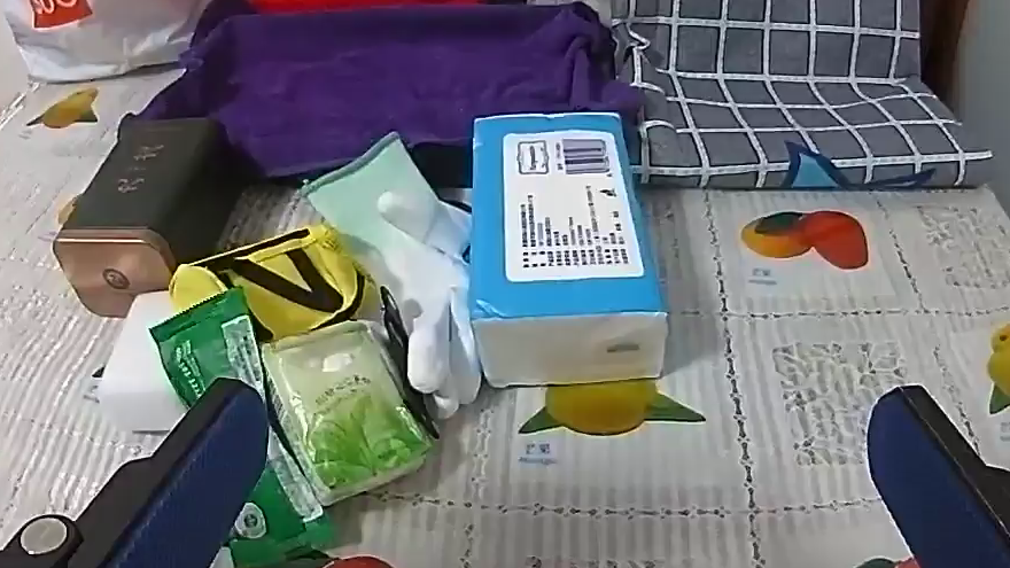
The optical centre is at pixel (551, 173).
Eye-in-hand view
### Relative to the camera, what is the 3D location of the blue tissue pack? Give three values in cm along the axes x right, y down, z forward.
(-0.3, 3.6, 33.2)

